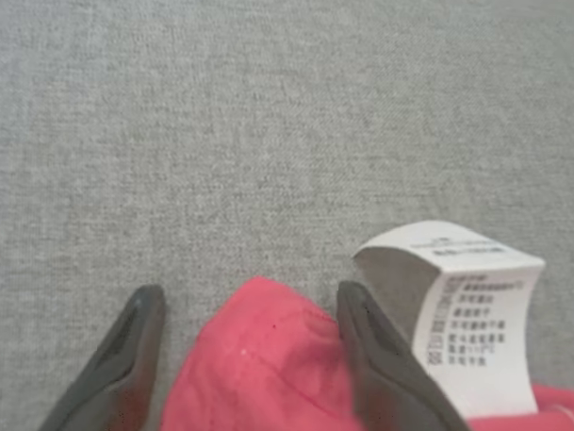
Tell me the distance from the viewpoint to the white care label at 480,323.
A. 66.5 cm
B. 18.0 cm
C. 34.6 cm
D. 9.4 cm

D

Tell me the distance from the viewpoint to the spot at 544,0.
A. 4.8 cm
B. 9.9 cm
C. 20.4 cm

C

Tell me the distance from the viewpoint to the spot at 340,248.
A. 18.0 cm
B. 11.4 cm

B

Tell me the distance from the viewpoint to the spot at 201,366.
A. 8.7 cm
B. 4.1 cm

A

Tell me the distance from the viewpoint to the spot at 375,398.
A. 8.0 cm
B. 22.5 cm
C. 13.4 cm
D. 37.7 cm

A

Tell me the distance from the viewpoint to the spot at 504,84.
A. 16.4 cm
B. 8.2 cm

A

